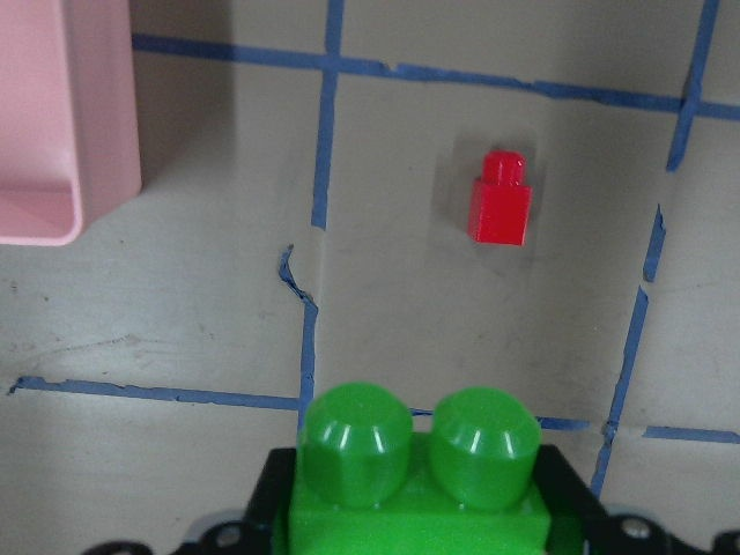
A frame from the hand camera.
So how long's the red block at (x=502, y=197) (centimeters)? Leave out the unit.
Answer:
5.7
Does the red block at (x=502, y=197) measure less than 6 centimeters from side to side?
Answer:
yes
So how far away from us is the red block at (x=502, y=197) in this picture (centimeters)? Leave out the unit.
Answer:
33.5
